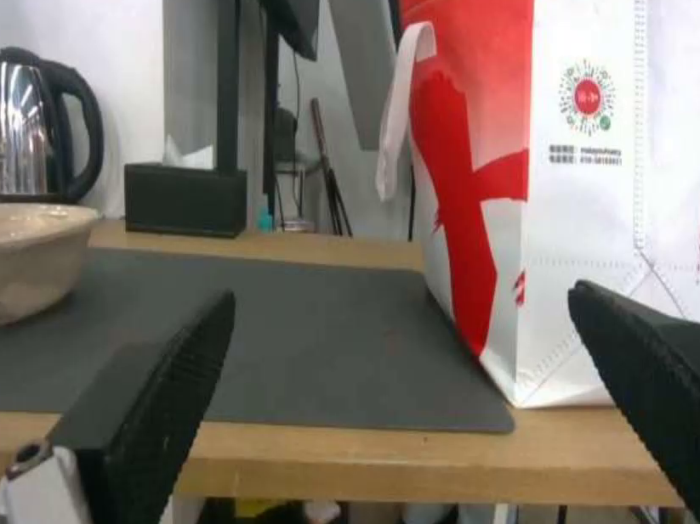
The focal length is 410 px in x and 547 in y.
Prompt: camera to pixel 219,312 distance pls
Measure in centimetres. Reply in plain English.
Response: The camera is 11.2 cm from pixel 219,312.

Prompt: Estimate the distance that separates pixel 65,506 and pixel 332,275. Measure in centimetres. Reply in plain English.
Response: About 55.8 cm.

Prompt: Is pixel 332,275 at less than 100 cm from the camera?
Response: Yes

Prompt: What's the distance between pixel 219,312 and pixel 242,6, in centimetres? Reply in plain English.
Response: About 117.5 cm.

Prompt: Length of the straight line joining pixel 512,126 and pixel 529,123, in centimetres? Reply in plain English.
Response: roughly 1.2 cm

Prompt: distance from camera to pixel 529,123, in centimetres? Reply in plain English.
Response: It's 30.6 cm away.

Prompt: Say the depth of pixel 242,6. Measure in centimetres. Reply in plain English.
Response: It's about 112.6 cm away.

